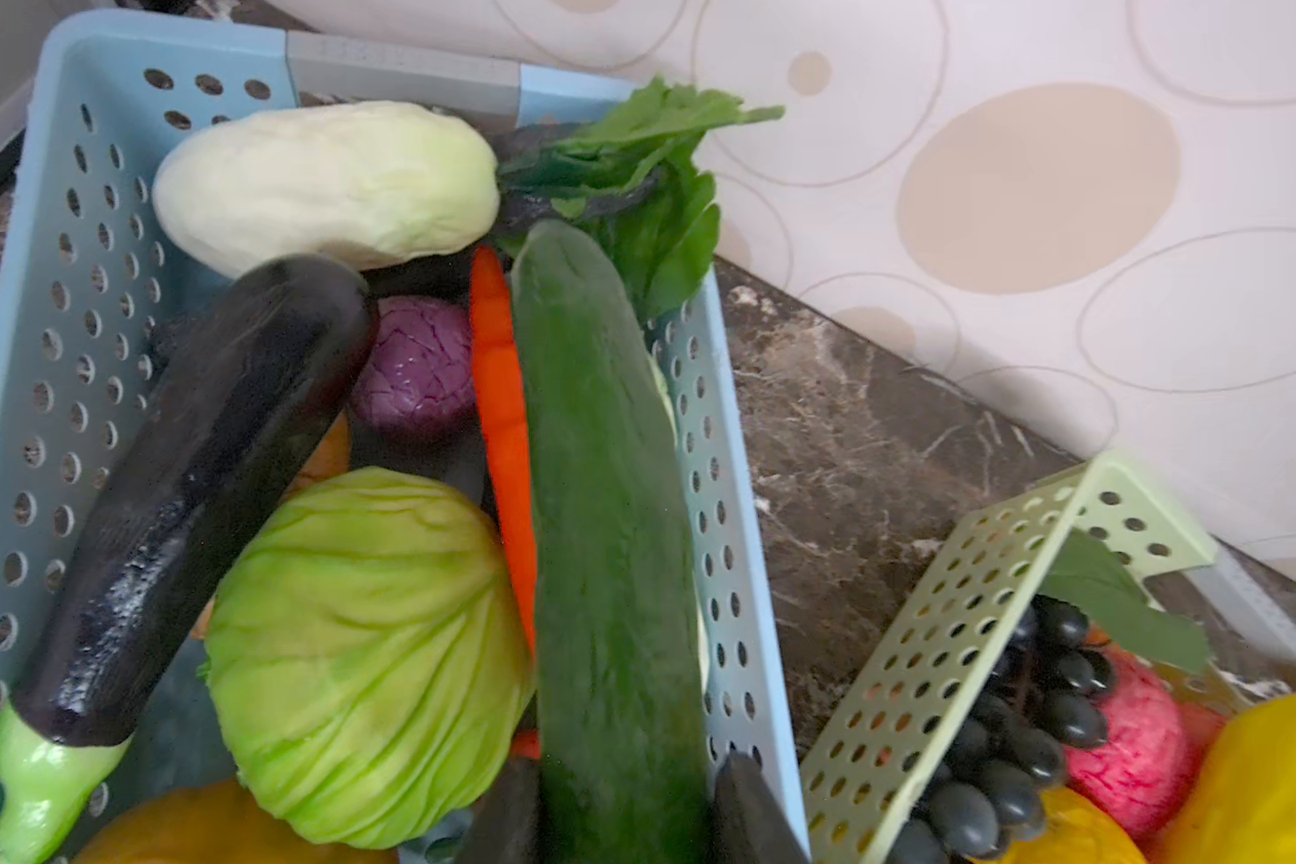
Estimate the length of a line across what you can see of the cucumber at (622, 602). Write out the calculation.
Real size ≈ 2.5 cm
Opposite edges: (535, 608), (695, 598)
Size in pixels = sqrt((695 - 535)^2 + (608 - 598)^2) = 160 px
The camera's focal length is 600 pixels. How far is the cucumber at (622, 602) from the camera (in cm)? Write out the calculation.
Depth = focal length * real size / size in pixels = 600 * 2.5 / 160 = 9.4 cm
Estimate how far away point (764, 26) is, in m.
0.247
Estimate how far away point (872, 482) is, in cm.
31.7
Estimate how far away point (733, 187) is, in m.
0.313
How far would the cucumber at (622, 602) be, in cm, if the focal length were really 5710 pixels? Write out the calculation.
Depth = focal length * real size / size in pixels = 5710 * 2.5 / 160 = 89.2 cm
